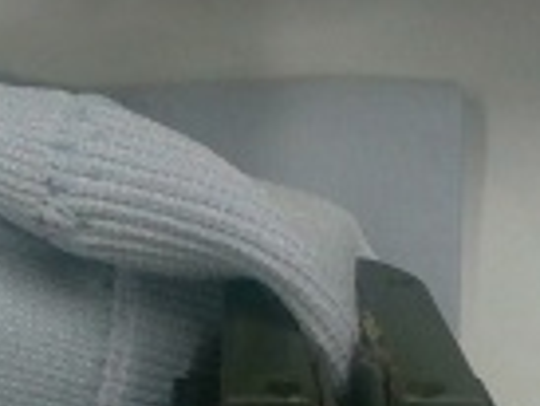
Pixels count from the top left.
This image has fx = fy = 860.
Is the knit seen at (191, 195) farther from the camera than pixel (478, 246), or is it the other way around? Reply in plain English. Pixel (478, 246) is further away.
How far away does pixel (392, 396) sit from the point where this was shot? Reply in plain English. The depth is 8.2 cm.
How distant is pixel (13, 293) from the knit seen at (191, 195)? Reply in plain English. The distance is about 5.1 cm.
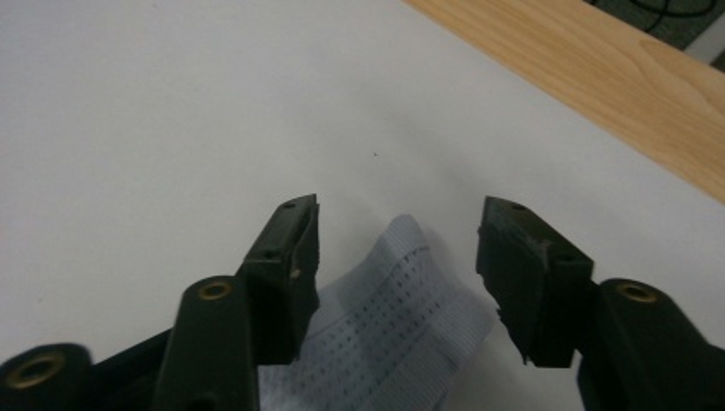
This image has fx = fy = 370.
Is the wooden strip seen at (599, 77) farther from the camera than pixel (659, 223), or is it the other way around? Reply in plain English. The wooden strip seen at (599, 77) is further away.
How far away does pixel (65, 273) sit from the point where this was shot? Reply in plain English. The depth is 15.2 cm.
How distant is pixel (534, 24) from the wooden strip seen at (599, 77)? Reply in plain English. The distance is about 5.1 cm.
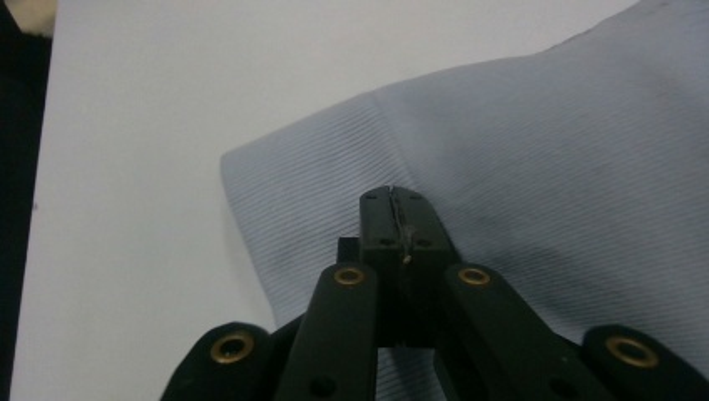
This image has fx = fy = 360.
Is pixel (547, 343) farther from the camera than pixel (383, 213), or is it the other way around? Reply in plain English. Pixel (383, 213) is further away.
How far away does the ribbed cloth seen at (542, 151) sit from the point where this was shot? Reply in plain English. The depth is 10.7 cm.
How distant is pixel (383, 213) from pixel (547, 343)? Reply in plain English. The distance is about 4.6 cm.
